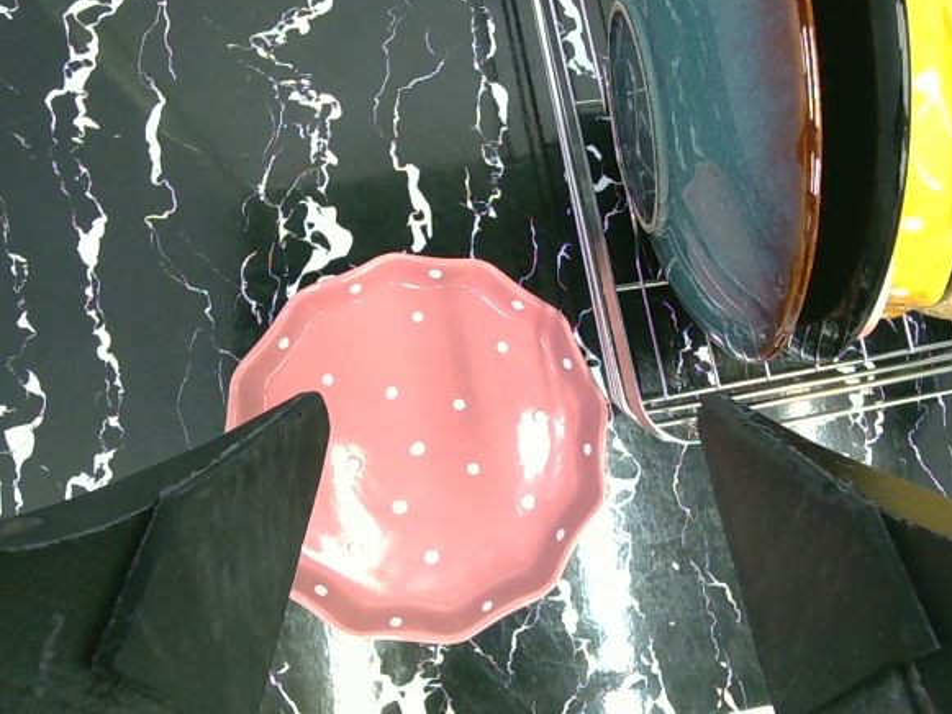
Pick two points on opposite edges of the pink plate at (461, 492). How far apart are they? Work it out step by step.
Physical size ~ 19.4 cm
Edges: (360, 266), (494, 620)
Size in pixels = sqrt((494 - 360)**2 + (620 - 266)**2) = 379 px
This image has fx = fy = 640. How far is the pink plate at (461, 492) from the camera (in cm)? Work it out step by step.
Distance from the camera = focal length * physical size / size in pixels = 640 * 19.4 / 379 = 32.8 cm
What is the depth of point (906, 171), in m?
0.169
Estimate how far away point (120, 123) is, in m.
0.356
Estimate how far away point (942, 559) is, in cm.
6.5
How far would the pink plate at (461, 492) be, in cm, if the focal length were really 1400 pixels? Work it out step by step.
Distance from the camera = focal length * physical size / size in pixels = 1400 * 19.4 / 379 = 71.7 cm
